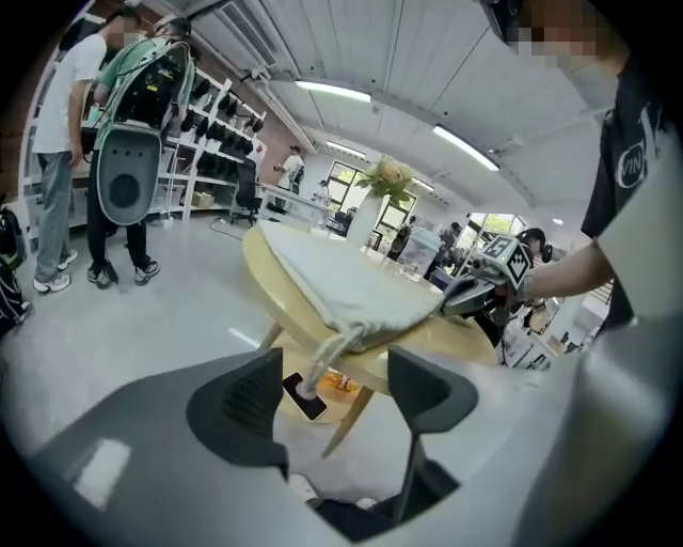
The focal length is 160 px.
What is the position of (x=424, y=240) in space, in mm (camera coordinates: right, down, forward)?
(246, -81, 419)

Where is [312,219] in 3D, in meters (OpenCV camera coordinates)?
(-0.222, -0.443, 1.380)

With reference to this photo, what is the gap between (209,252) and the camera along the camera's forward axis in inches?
57.73

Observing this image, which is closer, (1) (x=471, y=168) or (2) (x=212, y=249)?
(2) (x=212, y=249)

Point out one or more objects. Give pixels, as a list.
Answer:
- phone (303,397)

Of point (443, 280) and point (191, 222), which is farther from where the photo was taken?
point (443, 280)

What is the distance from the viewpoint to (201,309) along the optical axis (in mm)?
899

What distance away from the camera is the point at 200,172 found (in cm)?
171.5

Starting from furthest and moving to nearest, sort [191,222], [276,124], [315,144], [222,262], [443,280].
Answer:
[315,144]
[276,124]
[443,280]
[191,222]
[222,262]

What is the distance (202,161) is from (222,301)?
2.096m

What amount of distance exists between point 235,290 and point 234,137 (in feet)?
8.021

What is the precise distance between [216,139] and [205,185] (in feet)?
3.049

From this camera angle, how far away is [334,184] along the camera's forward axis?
5.080 metres

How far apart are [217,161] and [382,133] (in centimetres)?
353.1

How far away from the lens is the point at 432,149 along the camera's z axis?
2.738 metres

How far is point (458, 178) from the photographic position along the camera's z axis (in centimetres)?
331.7

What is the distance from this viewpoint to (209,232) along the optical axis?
71.08 inches

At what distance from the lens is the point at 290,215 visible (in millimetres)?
1530
